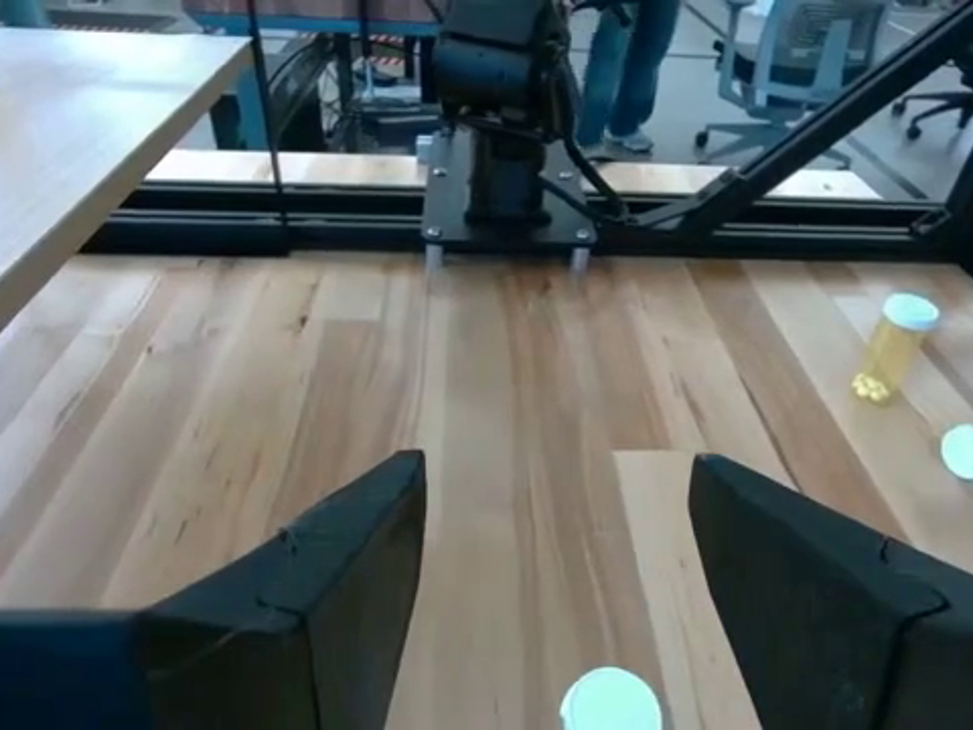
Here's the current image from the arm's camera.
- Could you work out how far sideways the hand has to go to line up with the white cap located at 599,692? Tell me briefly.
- About 0.014 m to the right, I think.
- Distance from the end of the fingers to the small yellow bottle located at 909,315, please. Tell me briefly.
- About 0.313 m from the small yellow bottle located at 909,315.
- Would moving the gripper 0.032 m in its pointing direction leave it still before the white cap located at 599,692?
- yes
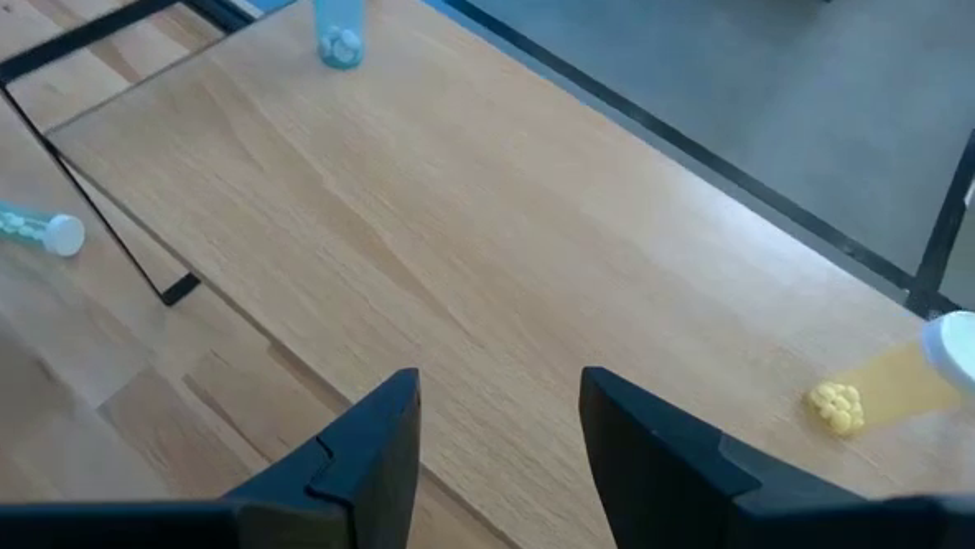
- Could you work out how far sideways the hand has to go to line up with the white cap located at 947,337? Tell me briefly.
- About 0.139 m to the right, I think.
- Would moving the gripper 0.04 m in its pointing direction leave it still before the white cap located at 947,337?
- yes
